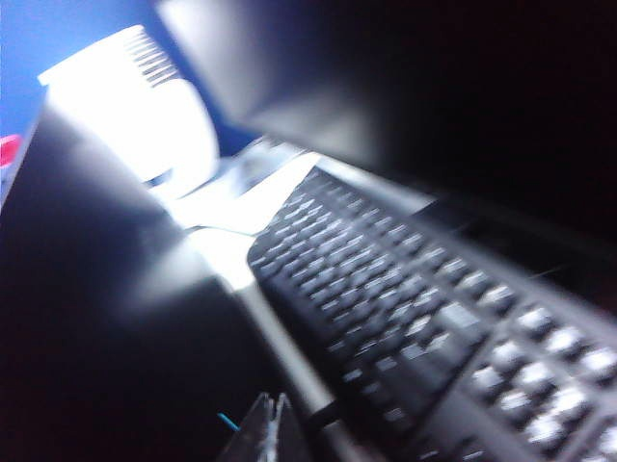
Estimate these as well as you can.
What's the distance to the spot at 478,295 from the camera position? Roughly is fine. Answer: roughly 29 cm
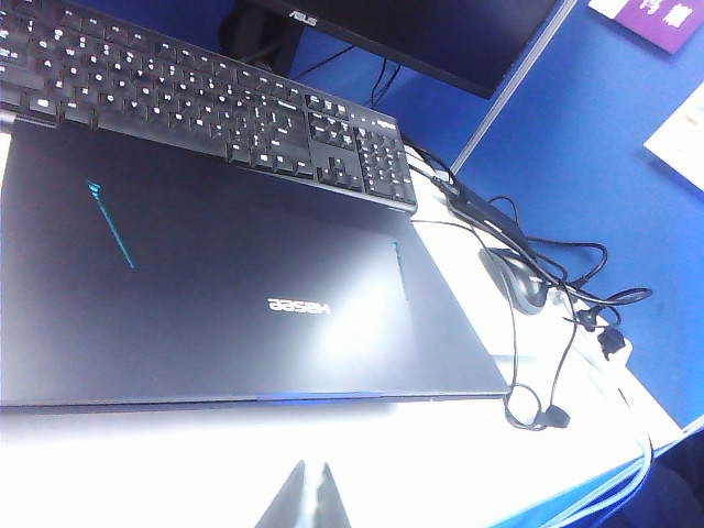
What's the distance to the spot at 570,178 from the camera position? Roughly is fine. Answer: roughly 83 cm
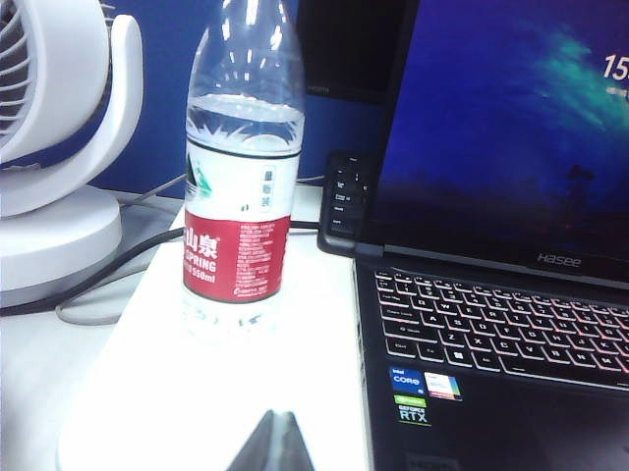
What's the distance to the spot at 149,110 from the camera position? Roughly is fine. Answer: roughly 56 cm
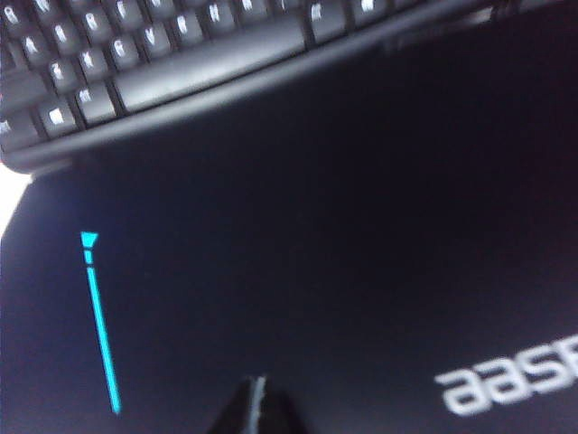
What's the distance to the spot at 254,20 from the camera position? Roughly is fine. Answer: roughly 23 cm
